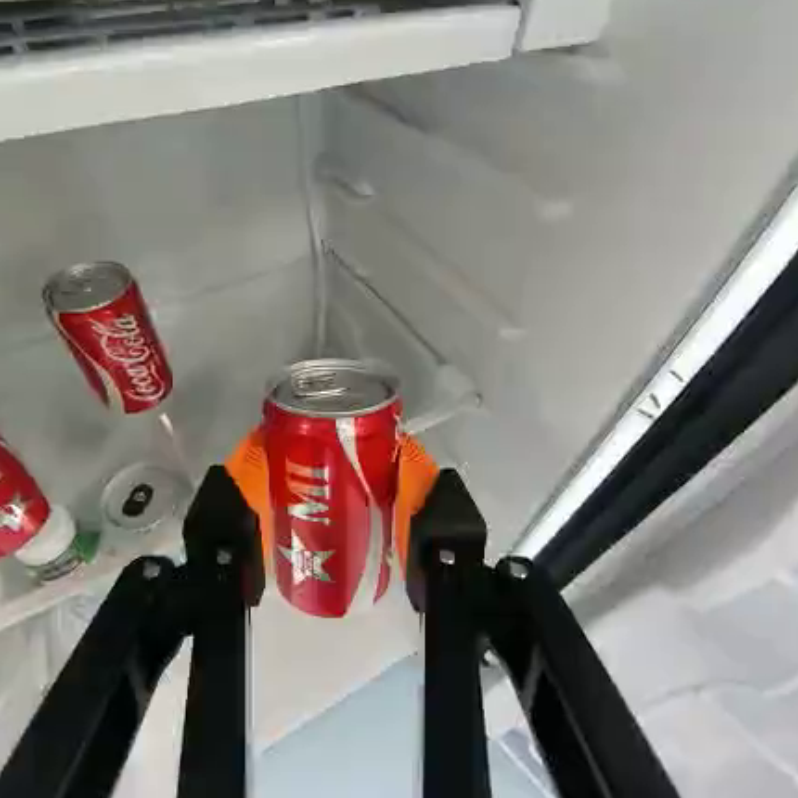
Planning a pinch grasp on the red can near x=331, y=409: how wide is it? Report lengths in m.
around 0.039 metres
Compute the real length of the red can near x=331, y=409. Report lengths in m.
around 0.085 metres
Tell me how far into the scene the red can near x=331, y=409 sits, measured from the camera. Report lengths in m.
around 0.132 metres
